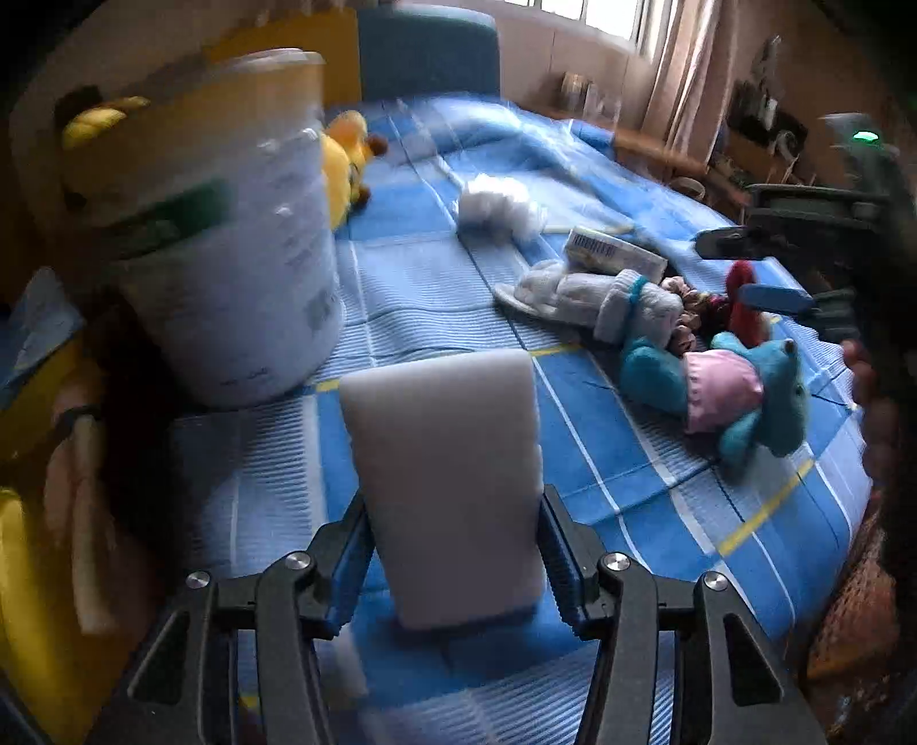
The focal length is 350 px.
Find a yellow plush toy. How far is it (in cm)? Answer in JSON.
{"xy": [348, 148], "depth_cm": 23.5}
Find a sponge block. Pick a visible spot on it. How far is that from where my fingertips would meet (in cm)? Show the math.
Where the fingertips would meet: pixel (454, 492), depth ≈ 13.1 cm
Sponge block: pixel (444, 433), depth ≈ 10.0 cm
Forward = object depth - fingertip depth = 10.0 - 13.1 = -3.1 cm
Right of the fingertips ≈ -0.3 cm
Down from the fingertips ≈ -2.5 cm
Distance = sqrt(forward^2 + right^2 + down^2) = sqrt((-3.1)^2 + (-0.3)^2 + (-2.5)^2) = 4.0 cm
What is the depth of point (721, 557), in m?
0.131
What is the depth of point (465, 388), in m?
0.101
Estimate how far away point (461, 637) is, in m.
0.116
